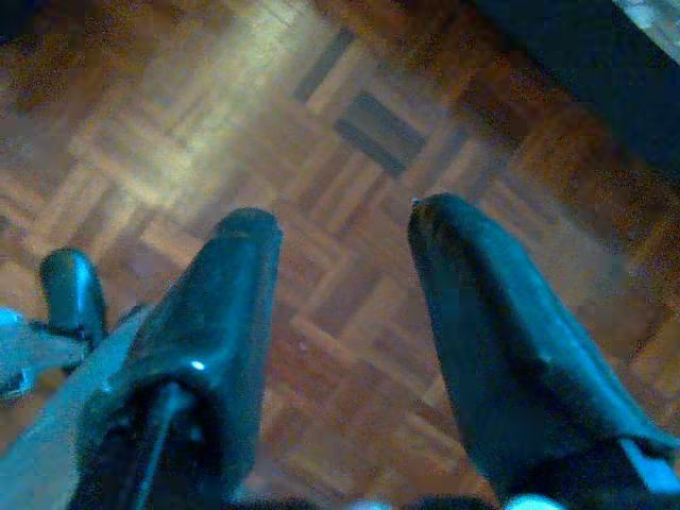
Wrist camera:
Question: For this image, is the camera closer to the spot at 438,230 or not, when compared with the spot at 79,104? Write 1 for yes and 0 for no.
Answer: 1

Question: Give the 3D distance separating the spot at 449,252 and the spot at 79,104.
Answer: 675 millimeters

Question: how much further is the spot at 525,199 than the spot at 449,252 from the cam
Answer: 640 millimeters

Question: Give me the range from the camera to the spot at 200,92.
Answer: 614 millimeters

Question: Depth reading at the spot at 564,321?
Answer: 60 millimeters

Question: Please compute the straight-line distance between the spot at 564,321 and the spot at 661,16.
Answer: 575 millimeters

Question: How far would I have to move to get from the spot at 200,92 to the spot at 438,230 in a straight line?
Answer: 617 millimeters

